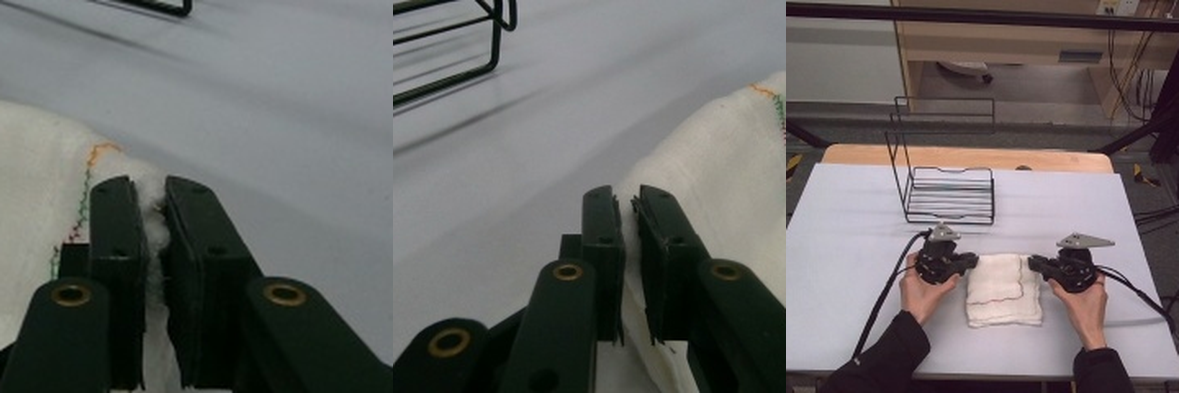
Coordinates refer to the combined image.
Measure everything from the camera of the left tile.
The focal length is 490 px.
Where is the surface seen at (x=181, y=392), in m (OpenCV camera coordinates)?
(-0.004, 0.052, 0.130)

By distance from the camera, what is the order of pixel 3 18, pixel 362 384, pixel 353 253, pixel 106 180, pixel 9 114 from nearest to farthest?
pixel 362 384 → pixel 106 180 → pixel 9 114 → pixel 353 253 → pixel 3 18

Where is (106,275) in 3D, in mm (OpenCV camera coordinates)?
(-14, 12, 74)

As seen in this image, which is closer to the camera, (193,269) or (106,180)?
(193,269)

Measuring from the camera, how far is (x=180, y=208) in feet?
0.302

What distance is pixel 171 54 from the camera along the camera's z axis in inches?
8.56

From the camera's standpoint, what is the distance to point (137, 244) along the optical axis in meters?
0.077

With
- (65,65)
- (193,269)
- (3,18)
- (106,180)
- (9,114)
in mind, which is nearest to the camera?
(193,269)

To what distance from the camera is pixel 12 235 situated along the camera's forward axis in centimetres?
12.7

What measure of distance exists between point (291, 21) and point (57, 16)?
11.7cm

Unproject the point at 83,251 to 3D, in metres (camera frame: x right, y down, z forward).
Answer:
(-0.020, 0.010, 0.086)

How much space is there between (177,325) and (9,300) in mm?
63

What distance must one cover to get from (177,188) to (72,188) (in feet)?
0.103

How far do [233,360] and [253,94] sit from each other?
0.453 ft

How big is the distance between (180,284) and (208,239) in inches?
0.41

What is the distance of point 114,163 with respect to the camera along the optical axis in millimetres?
112

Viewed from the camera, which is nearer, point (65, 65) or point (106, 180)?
point (106, 180)

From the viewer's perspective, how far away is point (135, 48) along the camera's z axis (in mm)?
223

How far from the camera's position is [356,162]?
177 millimetres

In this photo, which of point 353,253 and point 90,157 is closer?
point 90,157

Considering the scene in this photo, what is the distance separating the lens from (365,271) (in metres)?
0.155

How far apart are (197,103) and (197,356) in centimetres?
13.6

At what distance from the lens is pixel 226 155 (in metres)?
0.183
